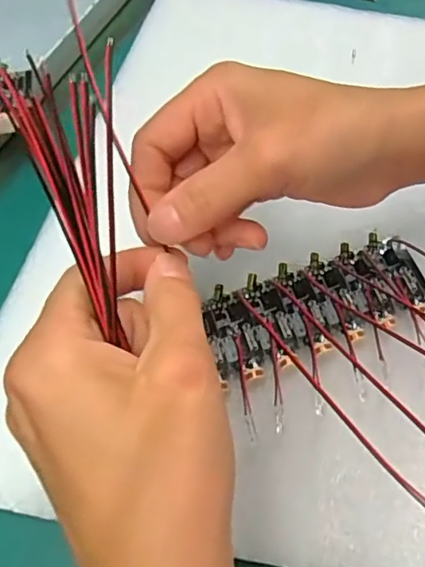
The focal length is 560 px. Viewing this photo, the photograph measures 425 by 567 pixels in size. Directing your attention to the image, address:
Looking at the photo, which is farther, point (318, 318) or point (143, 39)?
point (143, 39)

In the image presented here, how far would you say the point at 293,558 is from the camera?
0.22 meters

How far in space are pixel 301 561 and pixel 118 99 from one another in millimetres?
247

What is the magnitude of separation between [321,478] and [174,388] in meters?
0.10

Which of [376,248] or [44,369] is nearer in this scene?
[44,369]

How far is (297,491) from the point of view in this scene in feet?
0.77

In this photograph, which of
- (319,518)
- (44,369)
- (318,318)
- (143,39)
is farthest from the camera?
(143,39)

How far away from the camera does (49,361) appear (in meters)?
0.16

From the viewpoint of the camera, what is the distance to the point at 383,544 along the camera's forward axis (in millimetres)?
221

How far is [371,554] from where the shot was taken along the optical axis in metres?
0.22

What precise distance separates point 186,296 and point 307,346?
84mm

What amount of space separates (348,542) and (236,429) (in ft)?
0.19

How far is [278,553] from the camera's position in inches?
8.88

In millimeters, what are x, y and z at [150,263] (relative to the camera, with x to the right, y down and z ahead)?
(-20, -9, 203)

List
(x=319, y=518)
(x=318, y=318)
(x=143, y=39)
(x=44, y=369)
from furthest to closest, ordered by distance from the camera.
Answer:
(x=143, y=39) → (x=318, y=318) → (x=319, y=518) → (x=44, y=369)

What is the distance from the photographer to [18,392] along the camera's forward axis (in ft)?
0.54

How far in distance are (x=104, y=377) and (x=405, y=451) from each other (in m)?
0.14

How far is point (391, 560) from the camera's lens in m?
0.22

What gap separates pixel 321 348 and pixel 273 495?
5.9cm

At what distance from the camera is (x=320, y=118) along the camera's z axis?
177mm

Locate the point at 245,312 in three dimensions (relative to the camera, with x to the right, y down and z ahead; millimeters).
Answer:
(16, 11, 258)

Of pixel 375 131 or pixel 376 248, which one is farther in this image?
pixel 376 248

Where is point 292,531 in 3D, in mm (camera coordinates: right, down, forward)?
(32, 91, 228)
